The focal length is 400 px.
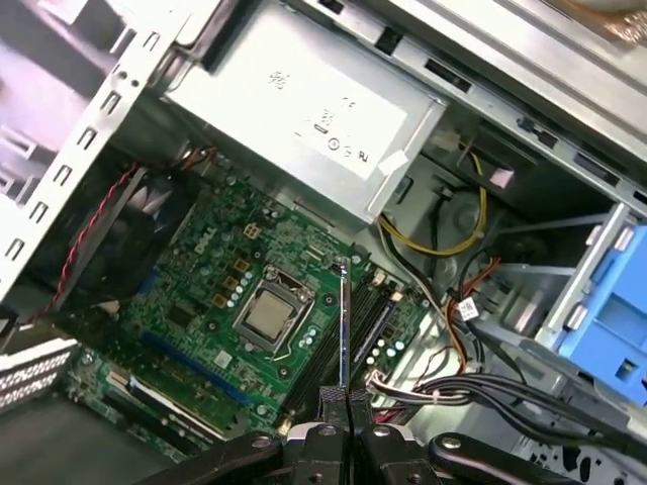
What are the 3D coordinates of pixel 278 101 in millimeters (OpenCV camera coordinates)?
(-23, -79, 217)

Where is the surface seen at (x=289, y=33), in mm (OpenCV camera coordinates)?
(-17, -116, 217)

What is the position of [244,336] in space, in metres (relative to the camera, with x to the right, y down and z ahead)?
(-0.067, 0.079, 0.350)

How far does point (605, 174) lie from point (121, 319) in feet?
1.22

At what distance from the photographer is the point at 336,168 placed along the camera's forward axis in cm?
21.6

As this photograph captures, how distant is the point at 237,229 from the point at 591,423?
0.29m

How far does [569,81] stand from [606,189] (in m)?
0.06

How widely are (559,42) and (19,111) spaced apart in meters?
0.43

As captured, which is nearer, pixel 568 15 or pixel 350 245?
pixel 568 15

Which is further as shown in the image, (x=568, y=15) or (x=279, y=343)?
(x=279, y=343)

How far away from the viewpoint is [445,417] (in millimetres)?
370

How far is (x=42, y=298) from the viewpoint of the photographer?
220 millimetres

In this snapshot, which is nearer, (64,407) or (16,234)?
(16,234)

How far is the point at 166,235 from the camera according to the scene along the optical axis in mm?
303

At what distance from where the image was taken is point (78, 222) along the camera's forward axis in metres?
0.21

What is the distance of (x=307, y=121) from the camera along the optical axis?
0.22m

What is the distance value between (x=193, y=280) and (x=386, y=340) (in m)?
0.18

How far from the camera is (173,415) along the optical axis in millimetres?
283

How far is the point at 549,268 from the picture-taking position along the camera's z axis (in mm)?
251

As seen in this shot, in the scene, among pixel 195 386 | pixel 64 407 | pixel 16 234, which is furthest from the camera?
pixel 64 407

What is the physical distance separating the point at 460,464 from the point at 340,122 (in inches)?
6.72

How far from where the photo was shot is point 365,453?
106 mm

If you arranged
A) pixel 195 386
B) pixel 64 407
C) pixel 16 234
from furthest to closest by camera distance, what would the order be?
pixel 64 407, pixel 195 386, pixel 16 234
